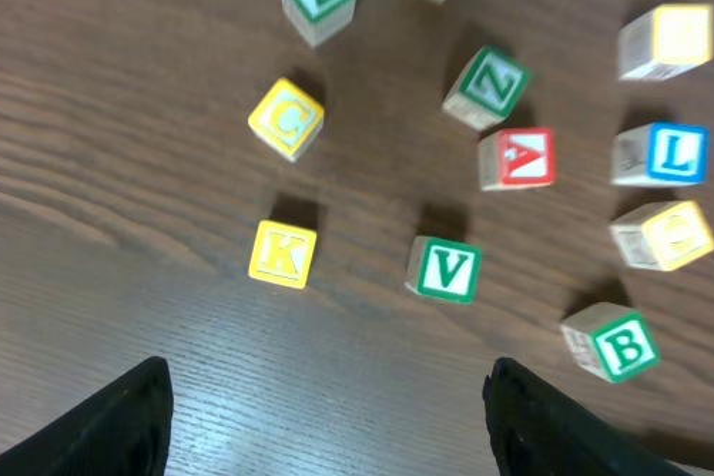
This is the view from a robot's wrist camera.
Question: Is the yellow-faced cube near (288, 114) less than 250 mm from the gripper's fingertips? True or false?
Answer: True

